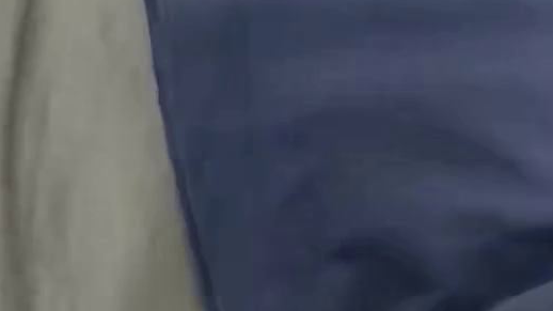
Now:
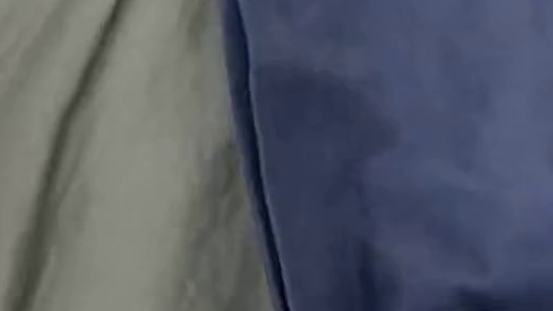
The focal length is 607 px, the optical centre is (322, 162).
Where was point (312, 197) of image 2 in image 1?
[326, 117]
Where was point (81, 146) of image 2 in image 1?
[40, 128]
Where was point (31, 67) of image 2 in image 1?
out of view
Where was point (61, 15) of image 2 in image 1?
out of view
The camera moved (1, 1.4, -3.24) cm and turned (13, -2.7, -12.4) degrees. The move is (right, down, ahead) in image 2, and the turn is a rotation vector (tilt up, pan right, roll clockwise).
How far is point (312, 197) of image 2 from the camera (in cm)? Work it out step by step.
Match in image 1: (326, 117)
Lens distortion: small
With the camera's turn undone = (326, 117) rotated by (-13, 2.7, 12.4) degrees = (349, 260)
Shift in y = 260 - 197 = 63 px
Pixels from centre = 260 - 162 = 98 px
Depth = (focal length * move down - pixels from centre * move ahead) / shift = (607 * 1.4 - 98 * (-3.24)) / 63 = (849.8 - (-317.52)) / 63 = 1167.32 / 63 = 18.5 cm
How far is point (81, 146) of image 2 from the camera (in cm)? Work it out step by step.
Match in image 1: (40, 128)
Lens distortion: too large to triangulate
Depth ≈ 17.3 cm
